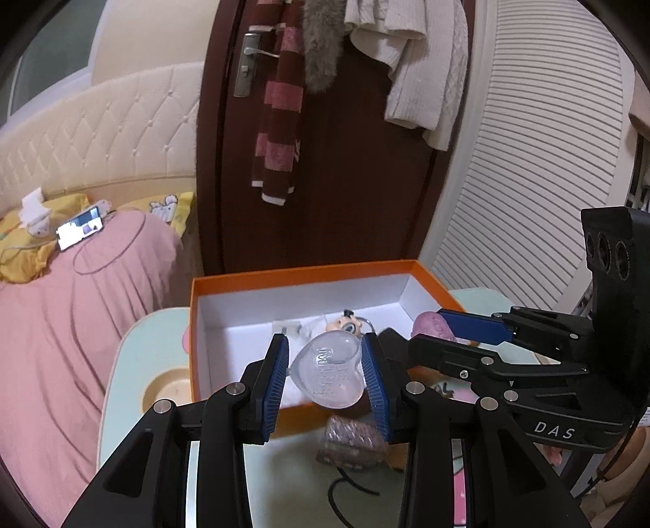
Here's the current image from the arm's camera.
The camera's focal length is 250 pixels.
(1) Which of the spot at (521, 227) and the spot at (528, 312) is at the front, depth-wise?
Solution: The spot at (528, 312).
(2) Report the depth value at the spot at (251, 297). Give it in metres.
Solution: 0.222 metres.
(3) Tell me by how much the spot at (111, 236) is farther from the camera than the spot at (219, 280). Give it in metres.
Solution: 0.239 metres.
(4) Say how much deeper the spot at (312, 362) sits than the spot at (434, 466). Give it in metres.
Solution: 0.080 metres.
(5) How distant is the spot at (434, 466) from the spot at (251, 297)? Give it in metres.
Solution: 0.203 metres.
